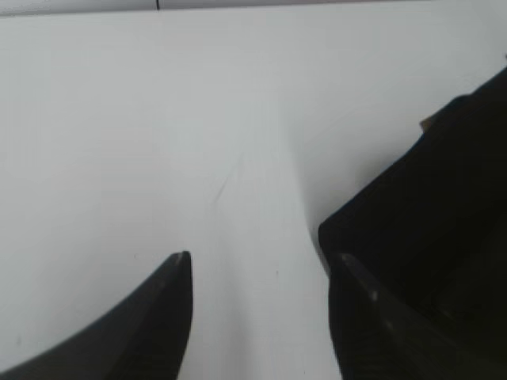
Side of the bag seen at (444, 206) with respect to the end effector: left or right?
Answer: Right
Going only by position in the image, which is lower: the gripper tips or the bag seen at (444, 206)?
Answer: The gripper tips
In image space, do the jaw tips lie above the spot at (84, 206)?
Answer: No
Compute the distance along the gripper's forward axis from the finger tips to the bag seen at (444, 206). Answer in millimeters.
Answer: About 57 millimeters
